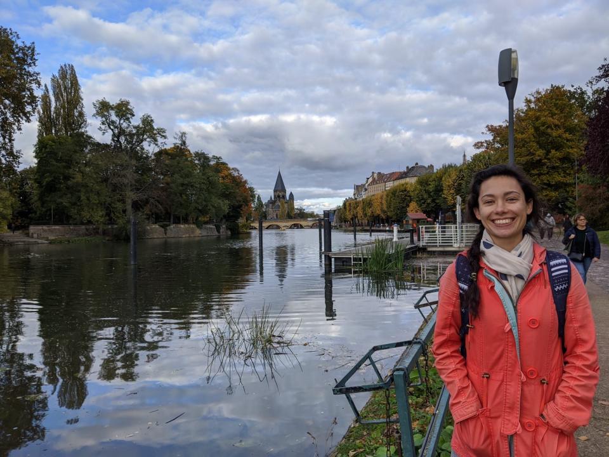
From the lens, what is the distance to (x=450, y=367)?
6.33 ft

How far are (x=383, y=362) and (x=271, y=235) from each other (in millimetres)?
69152

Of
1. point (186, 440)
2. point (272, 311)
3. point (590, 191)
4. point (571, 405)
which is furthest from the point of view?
point (590, 191)

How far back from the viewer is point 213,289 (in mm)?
14445

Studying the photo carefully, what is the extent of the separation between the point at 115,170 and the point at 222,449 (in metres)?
50.4

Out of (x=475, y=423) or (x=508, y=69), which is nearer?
(x=475, y=423)

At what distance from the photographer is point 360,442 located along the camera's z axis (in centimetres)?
392

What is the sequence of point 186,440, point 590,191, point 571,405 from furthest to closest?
1. point 590,191
2. point 186,440
3. point 571,405

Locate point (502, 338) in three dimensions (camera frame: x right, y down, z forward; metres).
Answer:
(0.77, 0.43, 1.81)

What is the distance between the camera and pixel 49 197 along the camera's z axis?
5134 cm

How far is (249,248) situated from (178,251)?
6.26m

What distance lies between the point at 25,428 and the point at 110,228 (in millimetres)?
50988

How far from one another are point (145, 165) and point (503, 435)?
191 ft

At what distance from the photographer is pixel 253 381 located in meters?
5.96

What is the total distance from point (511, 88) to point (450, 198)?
52885mm

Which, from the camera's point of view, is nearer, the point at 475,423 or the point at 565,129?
the point at 475,423

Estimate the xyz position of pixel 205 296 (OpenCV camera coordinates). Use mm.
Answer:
(-2722, 1882, 12898)

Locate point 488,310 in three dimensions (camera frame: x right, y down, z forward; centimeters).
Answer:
(73, 32, 185)

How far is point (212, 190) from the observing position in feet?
213

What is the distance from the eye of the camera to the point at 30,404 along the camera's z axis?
5.23 meters

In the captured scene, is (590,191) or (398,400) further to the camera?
(590,191)

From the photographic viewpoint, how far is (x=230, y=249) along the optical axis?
118ft

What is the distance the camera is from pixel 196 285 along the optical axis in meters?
15.3
